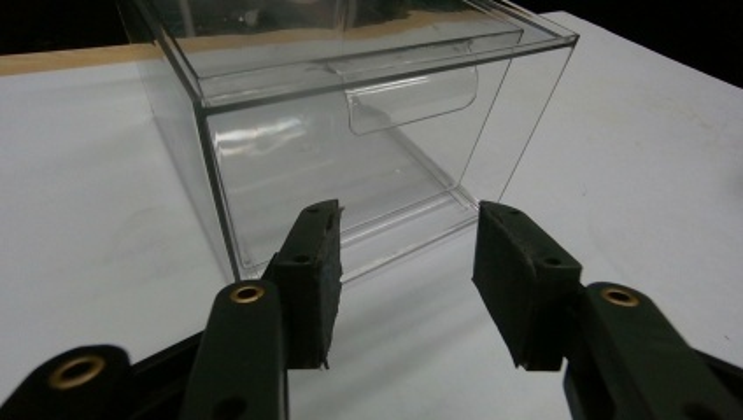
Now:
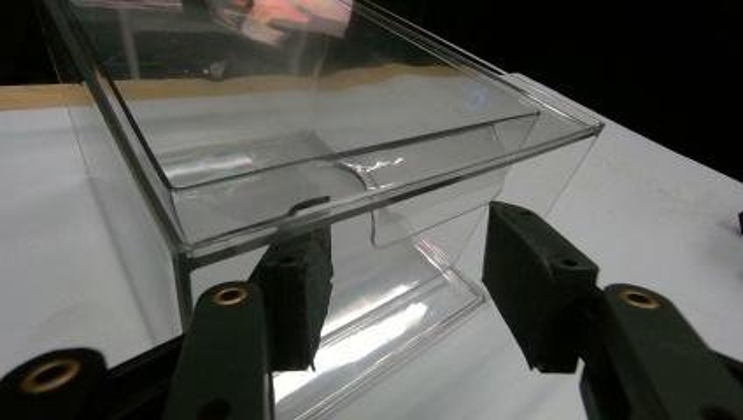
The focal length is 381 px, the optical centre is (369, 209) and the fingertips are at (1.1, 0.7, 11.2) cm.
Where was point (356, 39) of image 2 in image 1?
out of view
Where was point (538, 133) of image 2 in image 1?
[512, 44]
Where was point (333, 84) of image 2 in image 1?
[360, 34]
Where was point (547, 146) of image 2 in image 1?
[509, 52]
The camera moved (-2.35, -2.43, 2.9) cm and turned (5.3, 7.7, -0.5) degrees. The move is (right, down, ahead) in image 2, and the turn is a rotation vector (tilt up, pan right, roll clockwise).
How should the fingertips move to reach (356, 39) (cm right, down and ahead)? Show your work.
In image 1: out of view, so can't triangulate
Depth ≈ 24.0 cm
Right of the camera = (x - centre x) * depth / focal length = (356 - 369) * 24.0 / 381 = -0.8 cm
Down from the camera = (y - centre y) * depth / focal length = (39 - 209) * 24.0 / 381 = -10.7 cm
Offset = (right, down, depth) - fingertips = (-0.8, -10.7, 24.0) - (1.1, 0.7, 11.2) = (-1.9, -11.4, 12.8) cm
Between the fingers? no
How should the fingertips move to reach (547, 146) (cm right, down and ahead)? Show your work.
In image 1: (509, 52)
Lens distortion: small
Without the rotation = (509, 52) rotated by (-5.3, -7.7, 0.5) degrees = (451, 98)
Shift in x = 451 - 547 = -96 px
Pixels from centre = 451 - 369 = 82 px
Depth = (focal length * move right - pixels from centre * move ahead) / shift = (381 * (-2.35) - 82 * 2.9) / (-96) = (-895.35 - 237.8) / (-96) = -1133.15 / (-96) = 11.8 cm
Right of the camera = (x - centre x) * depth / focal length = (547 - 369) * 11.8 / 381 = 5.5 cm
Down from the camera = (y - centre y) * depth / focal length = (146 - 209) * 11.8 / 381 = -2.0 cm
Offset = (right, down, depth) - fingertips = (5.5, -2.0, 11.8) - (1.1, 0.7, 11.2) = (4.4, -2.7, 0.6) cm
Between the fingers? no
